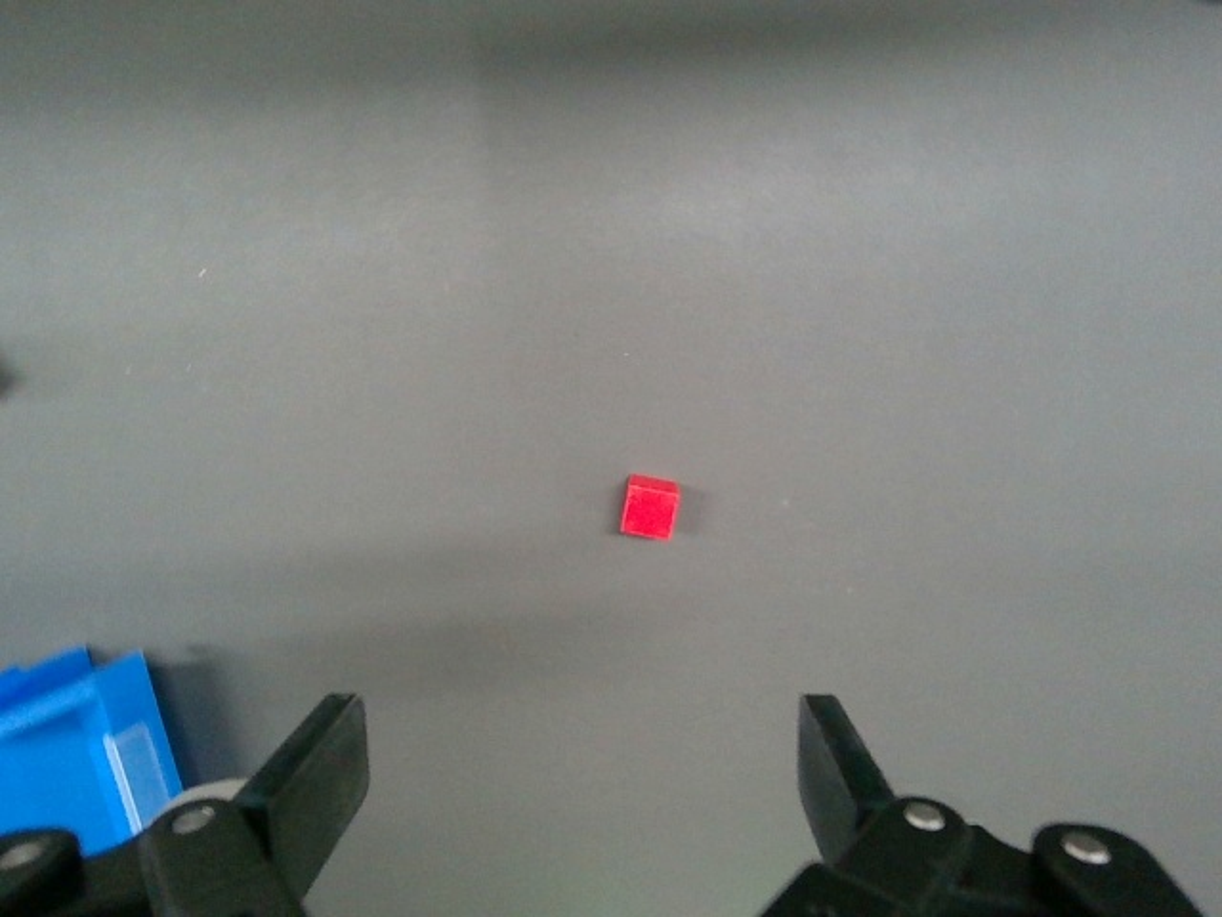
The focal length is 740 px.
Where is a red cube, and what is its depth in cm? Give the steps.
Position in the image: (652, 501)
Edges: (646, 537), (655, 479)
Span in the image = √((655 - 646)² + (537 - 479)²) = 59 px
Real span ≈ 4.3 cm
Distance from the camera = focal length × real span / span in the image = 740 × 4.3 / 59 = 53.9 cm
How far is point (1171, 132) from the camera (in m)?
0.51
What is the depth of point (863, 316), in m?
0.53
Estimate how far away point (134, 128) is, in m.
0.51
